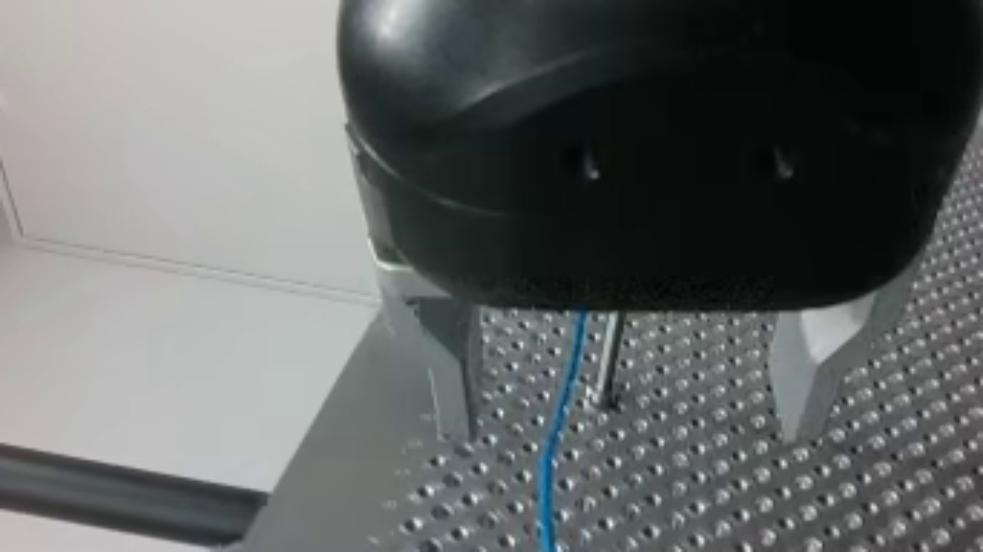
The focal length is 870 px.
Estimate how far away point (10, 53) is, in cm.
143.8
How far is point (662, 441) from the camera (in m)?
0.431
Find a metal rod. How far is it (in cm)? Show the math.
Position in the image: (7, 478)
Endpoints: (96, 524), (106, 467)
Span in the image = √((106 − 96)² + (524 − 467)²) = 58 px
True span ≈ 2.6 cm
Depth = focal length × true span ÷ span in the image = 870 × 2.6 ÷ 58 = 39.0 cm
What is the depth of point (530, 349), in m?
0.476
